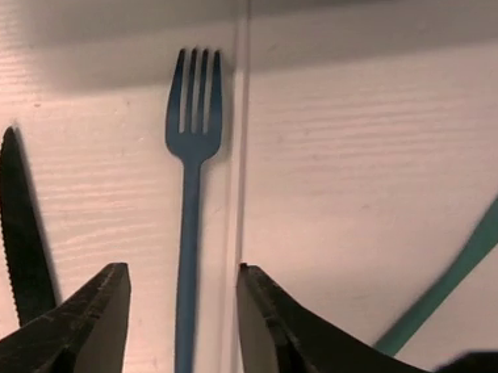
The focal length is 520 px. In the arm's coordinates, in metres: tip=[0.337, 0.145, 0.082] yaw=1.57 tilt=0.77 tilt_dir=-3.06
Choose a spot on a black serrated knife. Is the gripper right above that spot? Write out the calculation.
Black serrated knife: at (32, 284)
Going straight down, the gripper lands at: (198, 237)
Error right in the picture ~ -0.075 m
Error up in the picture ~ -0.021 m
Picture right, in the arm's axes = (cos(yaw), sin(yaw)) = (cos(1.57), sin(1.57)) = (0.001, 1.000)
Picture up, in the arm's axes = (-sin(yaw), cos(yaw)) = (-1.000, 0.001)
Move = error right * picture right + error up * picture up = -0.075 * (0.001, 1.000) + (-0.021) * (-1.000, 0.001) = (0.021, -0.075) m
Goal = tip + move = (0.337, 0.145) + (0.021, -0.075) = (0.358, 0.070) m
Distance to move = sqrt(0.021**2 + (-0.075)**2) = 0.078 m
Lined up (within 0.02 m)? 0.078 >= 0.02, so no
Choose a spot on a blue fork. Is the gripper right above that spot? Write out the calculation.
Blue fork: at (192, 121)
Going straight down, the gripper lands at: (198, 237)
Error right in the picture ~ -0.002 m
Error up in the picture ~ 0.049 m
Picture right, in the arm's axes = (cos(yaw), sin(yaw)) = (cos(1.57), sin(1.57)) = (0.001, 1.000)
Picture up, in the arm's axes = (-sin(yaw), cos(yaw)) = (-1.000, 0.001)
Move = error right * picture right + error up * picture up = -0.002 * (0.001, 1.000) + 0.049 * (-1.000, 0.001) = (-0.049, -0.002) m
Goal = tip + move = (0.337, 0.145) + (-0.049, -0.002) = (0.288, 0.143) m
Distance to move = sqrt((-0.049)**2 + (-0.002)**2) = 0.049 m
Lined up (within 0.02 m)? 0.049 >= 0.02, so no
